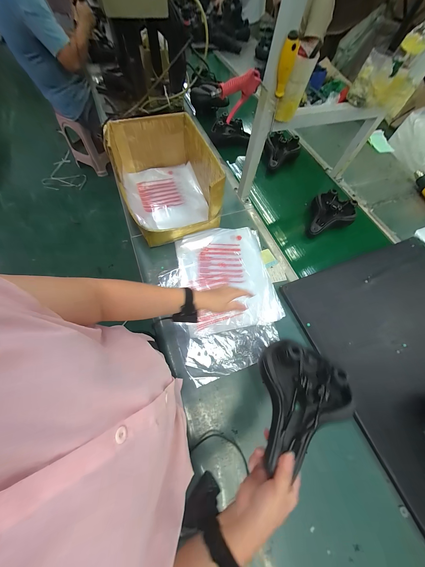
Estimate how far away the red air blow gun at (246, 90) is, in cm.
52.8
